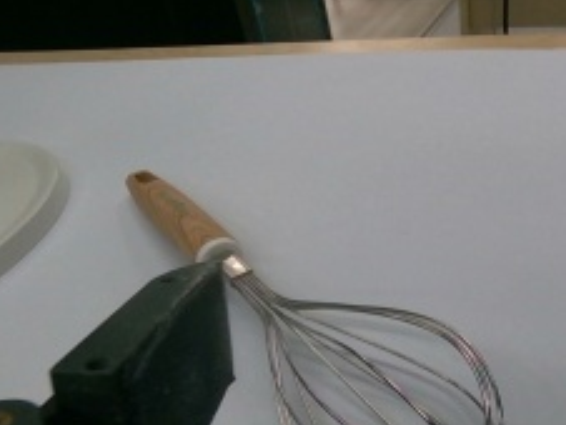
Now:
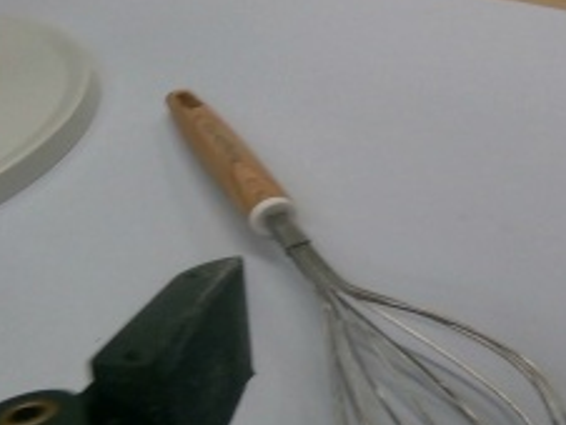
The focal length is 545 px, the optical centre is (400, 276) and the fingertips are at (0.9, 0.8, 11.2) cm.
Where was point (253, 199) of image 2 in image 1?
[198, 244]
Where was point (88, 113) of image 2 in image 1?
[59, 205]
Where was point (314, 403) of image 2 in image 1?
[264, 416]
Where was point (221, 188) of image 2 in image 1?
[173, 243]
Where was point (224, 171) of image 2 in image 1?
[174, 227]
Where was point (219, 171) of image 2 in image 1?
[170, 228]
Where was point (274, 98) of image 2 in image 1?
[225, 165]
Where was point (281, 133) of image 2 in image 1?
[232, 192]
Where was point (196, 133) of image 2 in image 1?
[150, 202]
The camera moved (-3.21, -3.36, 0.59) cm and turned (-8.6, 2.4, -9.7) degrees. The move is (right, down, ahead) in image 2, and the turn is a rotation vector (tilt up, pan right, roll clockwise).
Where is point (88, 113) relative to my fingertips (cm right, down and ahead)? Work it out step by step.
Same point in image 1: (59, 205)
Lens distortion: small
With the camera's turn undone = (59, 205) rotated by (8.6, -2.4, 9.7) degrees = (37, 53)
Parallax in y = 53 - 113 = -60 px
Pixels from centre = 53 - 276 = -223 px
Depth = (focal length * move down - pixels from centre * move ahead) / parallax = (545 * (-3.36) - (-223) * 0.59) / (-60) = (-1831.2 - (-131.57)) / (-60) = -1699.63 / (-60) = 28.3 cm
Right of the camera ~ -16.4 cm
Down from the camera ~ -8.6 cm
Offset = (right, down, depth) - fingertips = (-16.4, -8.6, 28.3) - (0.9, 0.8, 11.2) = (-17.3, -9.4, 17.1) cm
Would closing now pinch that exact spot? no
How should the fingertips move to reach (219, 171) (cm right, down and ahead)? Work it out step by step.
Same point in image 1: (170, 228)
Lens distortion: small
With the camera's turn undone = (170, 228) rotated by (8.6, -2.4, 9.7) degrees = (154, 100)
Parallax in y = 100 - 171 = -71 px
Pixels from centre = 100 - 276 = -176 px
Depth = (focal length * move down - pixels from centre * move ahead) / parallax = (545 * (-3.36) - (-176) * 0.59) / (-71) = (-1831.2 - (-103.84)) / (-71) = -1727.36 / (-71) = 24.3 cm
Right of the camera = (x - centre x) * depth / focal length = (219 - 400) * 24.3 / 545 = -8.1 cm
Down from the camera = (y - centre y) * depth / focal length = (171 - 276) * 24.3 / 545 = -4.7 cm
Offset = (right, down, depth) - fingertips = (-8.1, -4.7, 24.3) - (0.9, 0.8, 11.2) = (-9.0, -5.5, 13.1) cm
Would closing now pinch that exact spot? no
